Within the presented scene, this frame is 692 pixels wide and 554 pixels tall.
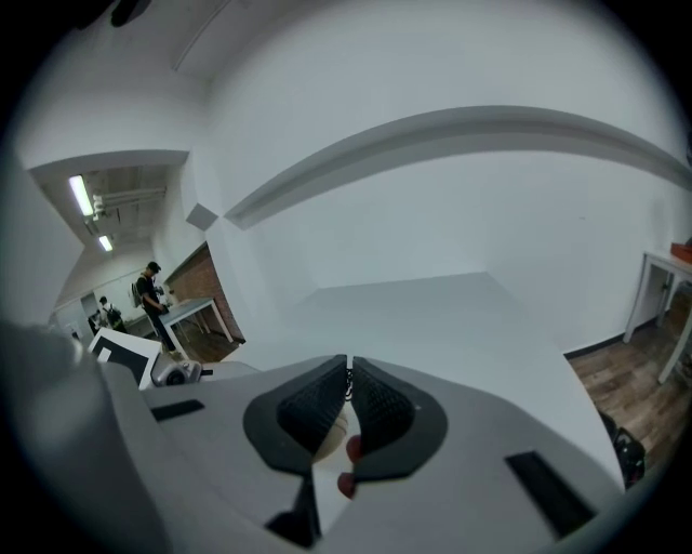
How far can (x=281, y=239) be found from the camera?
3.723 ft

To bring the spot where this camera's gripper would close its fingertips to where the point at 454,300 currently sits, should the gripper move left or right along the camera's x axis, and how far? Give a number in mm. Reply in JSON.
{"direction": "right", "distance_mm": 417}

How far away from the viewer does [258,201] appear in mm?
1094

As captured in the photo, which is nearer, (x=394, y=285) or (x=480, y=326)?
(x=480, y=326)

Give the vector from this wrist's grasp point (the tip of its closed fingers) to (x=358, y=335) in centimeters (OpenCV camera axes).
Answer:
(4.4, 14.4, 42.8)

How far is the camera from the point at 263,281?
1380 millimetres

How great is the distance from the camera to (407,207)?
2.492 feet

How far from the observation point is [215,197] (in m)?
1.048

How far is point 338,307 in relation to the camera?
781 mm

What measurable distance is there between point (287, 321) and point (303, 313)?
0.311 feet

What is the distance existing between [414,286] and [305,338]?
0.563 metres

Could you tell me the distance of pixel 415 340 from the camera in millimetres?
436

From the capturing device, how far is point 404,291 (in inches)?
29.70

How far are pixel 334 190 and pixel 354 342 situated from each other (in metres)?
0.798

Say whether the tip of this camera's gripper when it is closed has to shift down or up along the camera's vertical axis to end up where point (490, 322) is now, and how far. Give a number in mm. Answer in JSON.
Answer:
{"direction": "down", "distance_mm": 81}

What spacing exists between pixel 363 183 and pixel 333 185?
18.0 centimetres

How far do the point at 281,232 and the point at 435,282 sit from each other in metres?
1.040

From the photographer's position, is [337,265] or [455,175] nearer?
[455,175]

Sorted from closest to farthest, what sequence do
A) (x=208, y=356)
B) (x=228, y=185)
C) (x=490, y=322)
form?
1. (x=490, y=322)
2. (x=228, y=185)
3. (x=208, y=356)

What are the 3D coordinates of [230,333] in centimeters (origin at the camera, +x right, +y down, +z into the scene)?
(-185.8, 89.3, 221.1)

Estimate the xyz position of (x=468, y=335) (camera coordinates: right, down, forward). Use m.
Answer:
(0.333, 0.160, 0.377)

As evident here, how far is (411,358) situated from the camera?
37.7cm

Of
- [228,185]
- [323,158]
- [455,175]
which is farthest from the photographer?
[228,185]

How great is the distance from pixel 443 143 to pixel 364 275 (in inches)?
32.30

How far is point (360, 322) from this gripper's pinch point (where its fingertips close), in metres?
0.517

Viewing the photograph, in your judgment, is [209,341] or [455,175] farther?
[209,341]

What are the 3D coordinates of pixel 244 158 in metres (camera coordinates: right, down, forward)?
(-0.696, -0.810, 0.857)
